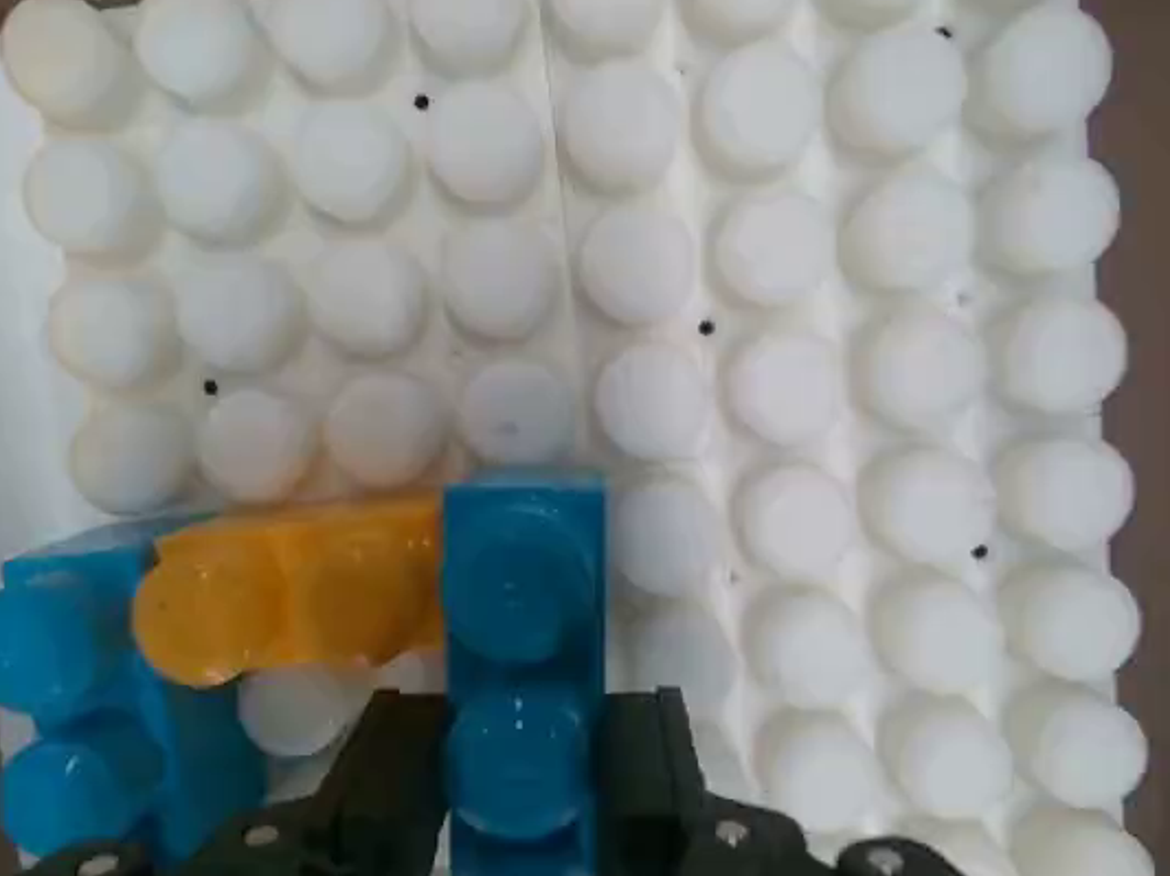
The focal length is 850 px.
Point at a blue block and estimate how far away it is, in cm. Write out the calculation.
Pixel: (143, 758)
Opposite edges: (52, 547), (149, 846)
Span in the image = √((149 - 52)² + (846 - 547)²) = 314 px
Actual span ≈ 6.5 cm
Depth = focal length × actual span / span in the image = 850 × 6.5 / 314 = 17.6 cm
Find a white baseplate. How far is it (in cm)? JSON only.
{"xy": [747, 209], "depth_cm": 19.1}
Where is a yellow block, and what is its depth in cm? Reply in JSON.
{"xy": [334, 582], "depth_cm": 16.3}
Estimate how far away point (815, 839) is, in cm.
21.0
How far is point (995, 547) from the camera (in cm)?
21.0
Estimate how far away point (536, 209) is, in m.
0.20
